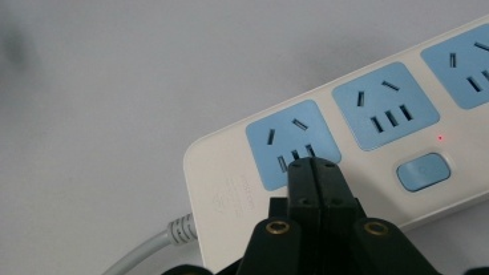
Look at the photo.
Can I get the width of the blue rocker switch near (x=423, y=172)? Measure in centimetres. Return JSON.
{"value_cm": 1.1}

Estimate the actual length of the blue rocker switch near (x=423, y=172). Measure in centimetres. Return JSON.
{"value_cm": 1.8}

